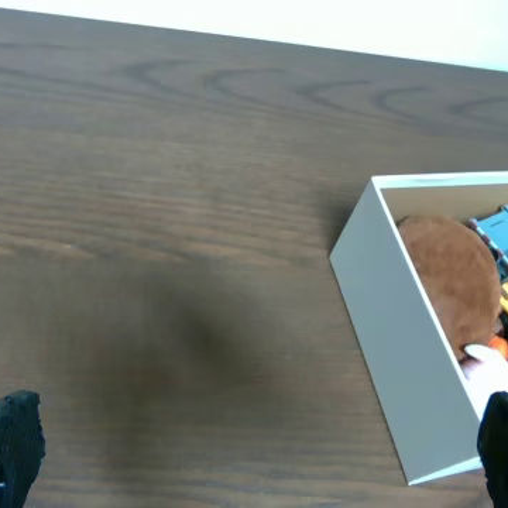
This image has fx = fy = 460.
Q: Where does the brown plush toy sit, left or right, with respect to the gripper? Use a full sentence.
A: The side of the gripper that the brown plush toy is on is the right.
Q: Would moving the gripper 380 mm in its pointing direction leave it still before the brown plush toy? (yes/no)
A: no
